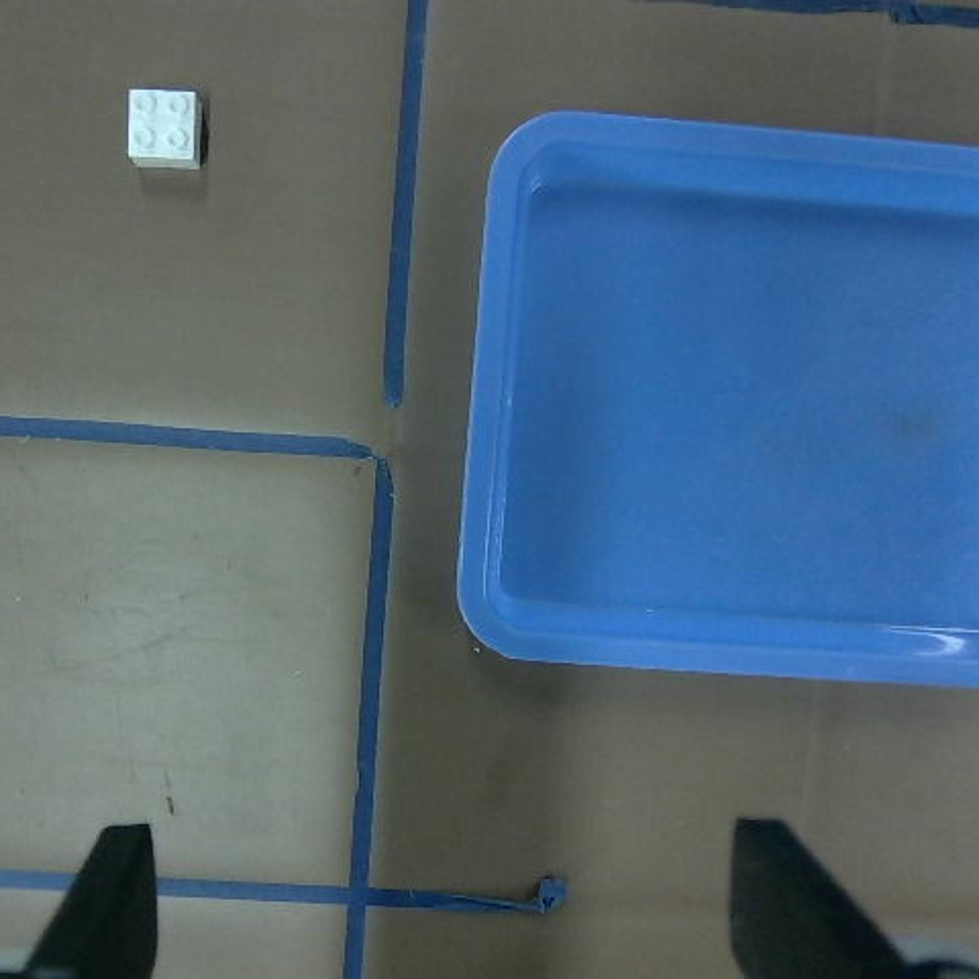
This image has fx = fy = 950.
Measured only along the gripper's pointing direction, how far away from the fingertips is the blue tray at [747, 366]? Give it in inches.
approximately 13.4 inches

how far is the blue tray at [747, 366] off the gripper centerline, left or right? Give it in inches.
7.0 inches right

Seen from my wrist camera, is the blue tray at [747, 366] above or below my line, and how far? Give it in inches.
3.4 inches up

